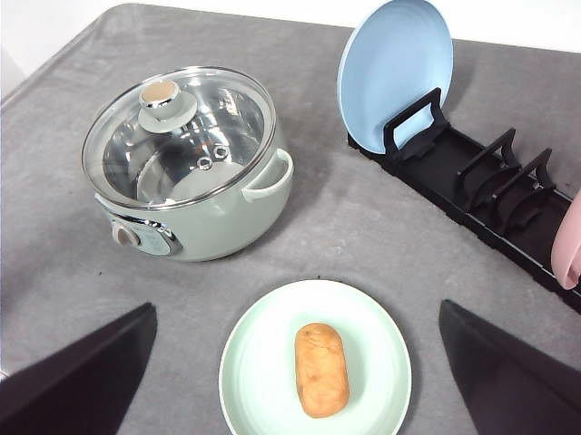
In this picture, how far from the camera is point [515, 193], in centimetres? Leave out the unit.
52.3
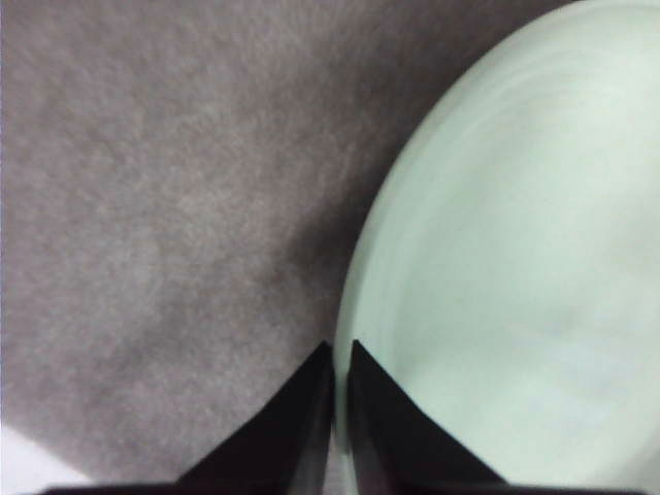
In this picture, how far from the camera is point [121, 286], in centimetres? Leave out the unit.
14.3
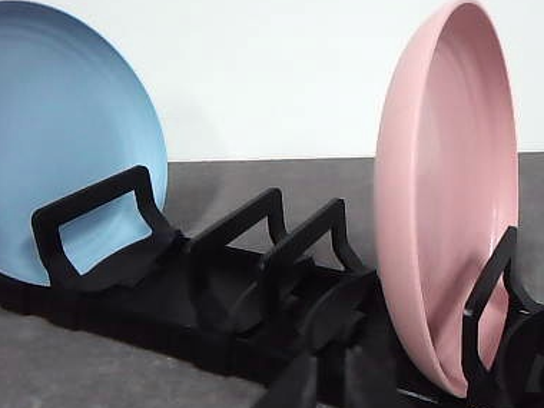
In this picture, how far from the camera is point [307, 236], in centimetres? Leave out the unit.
38.7
